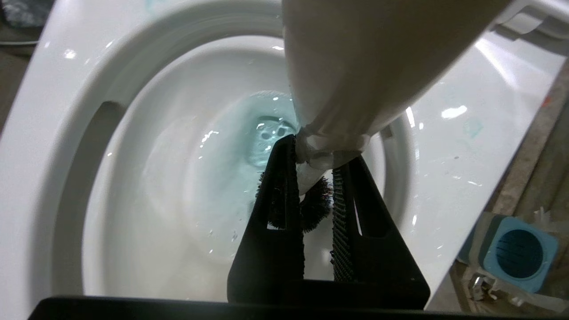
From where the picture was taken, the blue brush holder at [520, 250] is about 47 cm away.
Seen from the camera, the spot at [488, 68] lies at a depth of 22 cm.
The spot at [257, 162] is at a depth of 41 cm.
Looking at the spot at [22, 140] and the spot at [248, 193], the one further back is the spot at [248, 193].
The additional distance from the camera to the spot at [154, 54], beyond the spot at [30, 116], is 5 cm.
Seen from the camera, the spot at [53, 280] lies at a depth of 24 cm.
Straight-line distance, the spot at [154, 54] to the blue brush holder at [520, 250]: 60 cm.
